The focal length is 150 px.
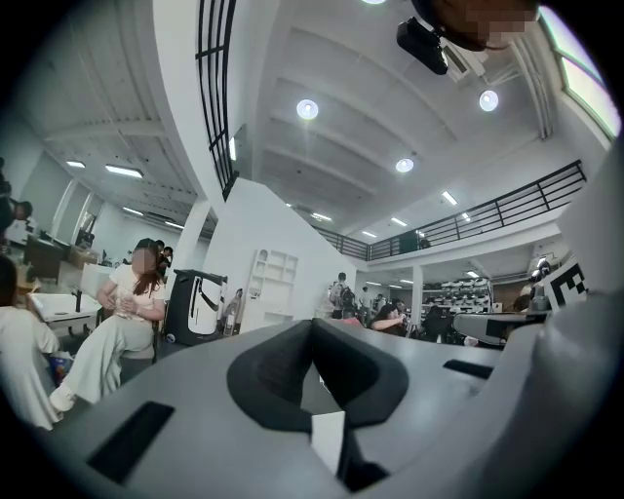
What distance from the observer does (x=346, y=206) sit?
25.561ft

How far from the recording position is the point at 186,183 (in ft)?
7.897

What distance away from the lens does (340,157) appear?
17.388ft

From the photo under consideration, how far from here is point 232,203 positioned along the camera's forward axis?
3444 millimetres

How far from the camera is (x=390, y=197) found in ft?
21.154

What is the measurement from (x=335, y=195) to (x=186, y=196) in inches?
247.22

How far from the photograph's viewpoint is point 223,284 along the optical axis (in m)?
2.575

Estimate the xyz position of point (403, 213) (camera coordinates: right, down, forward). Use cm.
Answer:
(487.3, -162.4, 685.4)

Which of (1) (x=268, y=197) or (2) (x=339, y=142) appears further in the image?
(2) (x=339, y=142)

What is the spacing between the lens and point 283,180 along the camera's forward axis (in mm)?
6827

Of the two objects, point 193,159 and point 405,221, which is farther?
point 405,221

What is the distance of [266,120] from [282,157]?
69.00 inches

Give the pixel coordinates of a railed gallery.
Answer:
(506,211)

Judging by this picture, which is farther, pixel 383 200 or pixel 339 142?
pixel 383 200

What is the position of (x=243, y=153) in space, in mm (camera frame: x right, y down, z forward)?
(-2473, -3452, 4783)

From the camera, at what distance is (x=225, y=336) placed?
2.191m

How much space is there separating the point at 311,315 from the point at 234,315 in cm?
182.1

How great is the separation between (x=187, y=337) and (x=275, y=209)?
330.0 cm
